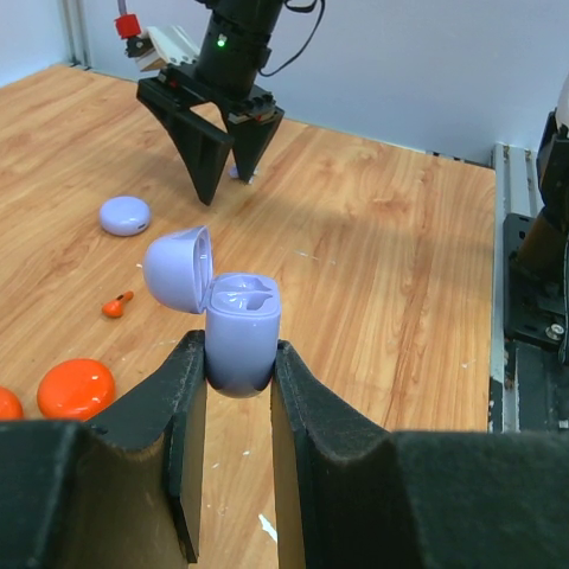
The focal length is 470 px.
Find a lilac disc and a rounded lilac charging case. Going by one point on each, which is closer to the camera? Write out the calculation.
Lilac disc: at (125, 213), depth: about 44.2 cm
Rounded lilac charging case: at (241, 305), depth: about 12.5 cm
Comparison: 12.5 < 44.2
Closer: rounded lilac charging case
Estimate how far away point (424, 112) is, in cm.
68.6
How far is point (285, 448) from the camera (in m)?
0.099
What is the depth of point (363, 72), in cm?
68.5
